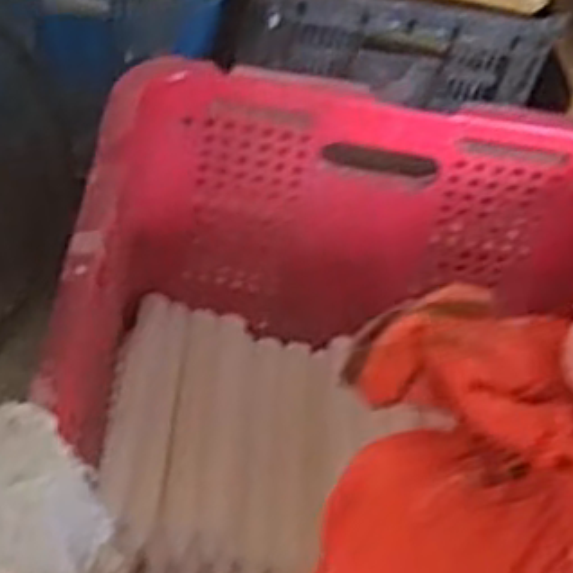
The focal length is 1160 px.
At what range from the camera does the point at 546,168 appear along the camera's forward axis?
0.788 meters

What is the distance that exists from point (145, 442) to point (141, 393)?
0.133 ft

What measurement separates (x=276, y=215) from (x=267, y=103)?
0.105m

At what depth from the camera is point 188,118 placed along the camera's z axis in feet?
2.558

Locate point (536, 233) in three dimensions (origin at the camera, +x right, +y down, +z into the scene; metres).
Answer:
(0.169, -0.037, 0.819)

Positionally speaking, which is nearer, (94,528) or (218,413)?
(94,528)

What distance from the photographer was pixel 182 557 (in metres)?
0.796

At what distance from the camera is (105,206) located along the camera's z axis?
681 millimetres

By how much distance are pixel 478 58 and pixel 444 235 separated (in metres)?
0.635

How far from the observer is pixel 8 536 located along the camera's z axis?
51.6cm

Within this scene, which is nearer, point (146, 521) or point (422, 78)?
point (146, 521)

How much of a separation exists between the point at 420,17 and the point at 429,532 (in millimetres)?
1017

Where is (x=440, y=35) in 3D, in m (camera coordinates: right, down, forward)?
(0.179, -0.297, 1.387)

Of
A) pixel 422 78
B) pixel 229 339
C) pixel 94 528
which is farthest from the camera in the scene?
pixel 422 78

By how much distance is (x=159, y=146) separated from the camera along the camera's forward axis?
805 millimetres

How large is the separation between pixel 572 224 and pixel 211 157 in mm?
249

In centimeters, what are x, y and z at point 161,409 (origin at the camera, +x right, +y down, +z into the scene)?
(-9.3, 9.2, 86.0)

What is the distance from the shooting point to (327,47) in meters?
1.359

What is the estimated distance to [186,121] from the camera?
781 millimetres

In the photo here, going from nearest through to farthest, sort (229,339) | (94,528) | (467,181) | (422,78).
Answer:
1. (94,528)
2. (467,181)
3. (229,339)
4. (422,78)

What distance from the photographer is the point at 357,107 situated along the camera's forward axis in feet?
2.550

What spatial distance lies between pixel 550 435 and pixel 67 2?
1.116 meters
